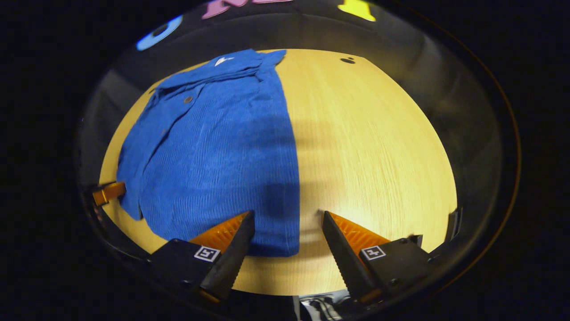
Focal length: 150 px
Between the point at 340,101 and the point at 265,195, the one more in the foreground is the point at 265,195.
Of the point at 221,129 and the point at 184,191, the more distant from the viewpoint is the point at 221,129.
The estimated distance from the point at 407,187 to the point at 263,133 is 226 mm.
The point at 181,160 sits 163 mm from the camera.
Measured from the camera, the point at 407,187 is 151 mm away.
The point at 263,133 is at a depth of 181 mm.
